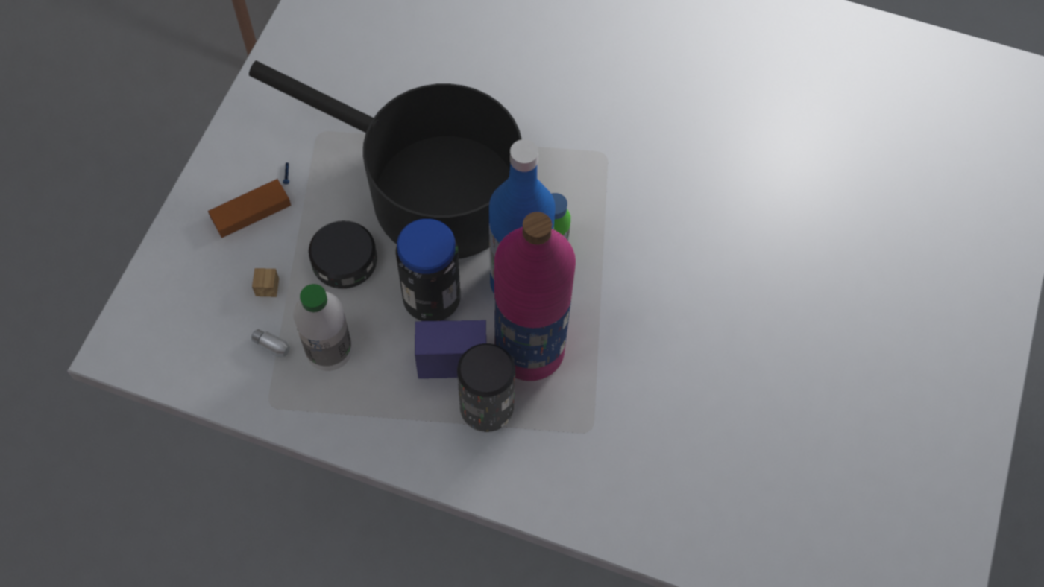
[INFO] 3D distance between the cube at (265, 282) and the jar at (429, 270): 0.24 m
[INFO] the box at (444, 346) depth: 1.44 m
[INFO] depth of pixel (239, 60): 2.85 m
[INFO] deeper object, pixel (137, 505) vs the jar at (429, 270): pixel (137, 505)
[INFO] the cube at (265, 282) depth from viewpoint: 1.52 m
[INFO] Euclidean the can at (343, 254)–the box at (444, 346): 0.20 m
